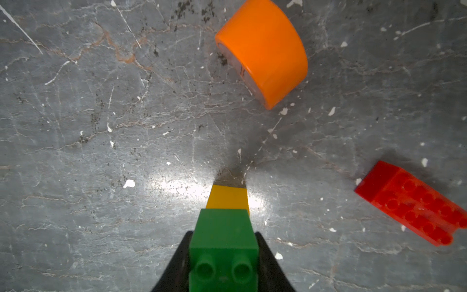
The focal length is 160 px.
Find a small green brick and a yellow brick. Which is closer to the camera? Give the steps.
Small green brick: at (223, 237), depth ≈ 8.2 cm
Yellow brick: at (228, 197), depth ≈ 13.4 cm
Depths: 8.2 < 13.4
Answer: small green brick
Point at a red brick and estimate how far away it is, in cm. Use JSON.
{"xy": [414, 202], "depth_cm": 12.0}
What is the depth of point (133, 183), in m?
0.159
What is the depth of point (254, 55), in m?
0.094
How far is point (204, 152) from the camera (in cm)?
14.6
